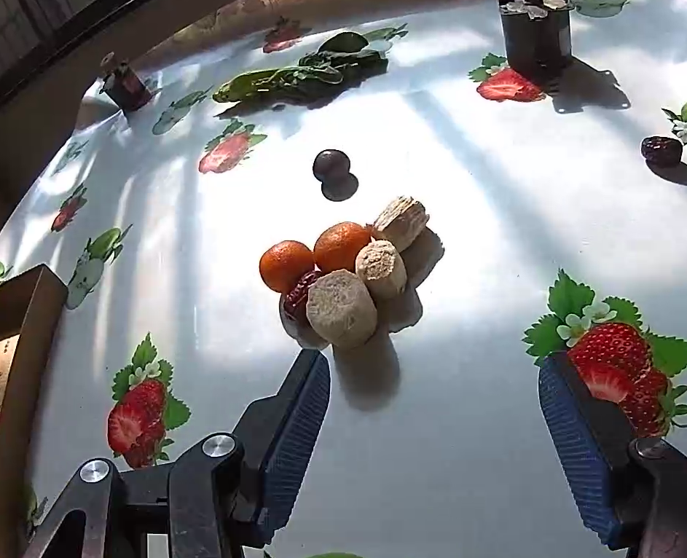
How far is the tangerines at (x=285, y=266) from where the picture was taken? Use millimeters. No need to be exact. 241 mm
The black pot at (x=535, y=33) or pixel (x=528, y=225), farther from camera? the black pot at (x=535, y=33)
How much extra distance from the camera does pixel (x=132, y=253) have compared with the dark plum at (x=331, y=165)? Use millimeters. No need to be exact. 60 mm
Length of the straight line joining pixel (x=528, y=225) and the black pot at (x=535, y=33)? Use millimeters. No need to be exact. 170 mm
I'd like the distance from the camera to pixel (x=637, y=348). Use millimeters. No need to be exact. 164 mm
Looking at this photo, what's the depth of pixel (x=251, y=484)? Use millimeters. No need to be exact. 77 mm
